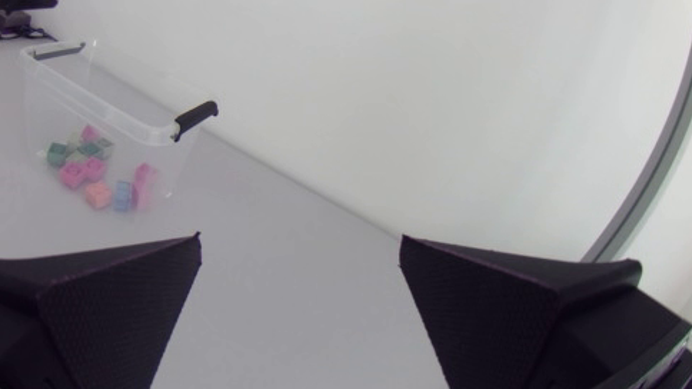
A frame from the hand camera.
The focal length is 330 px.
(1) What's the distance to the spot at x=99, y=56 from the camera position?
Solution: approximately 38.9 centimetres
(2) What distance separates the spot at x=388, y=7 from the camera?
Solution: approximately 56.8 centimetres
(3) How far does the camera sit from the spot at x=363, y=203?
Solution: approximately 75.8 centimetres
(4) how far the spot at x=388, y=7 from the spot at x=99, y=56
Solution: approximately 55.0 centimetres
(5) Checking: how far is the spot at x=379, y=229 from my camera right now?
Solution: approximately 75.5 centimetres
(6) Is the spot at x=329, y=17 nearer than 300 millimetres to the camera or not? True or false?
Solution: false
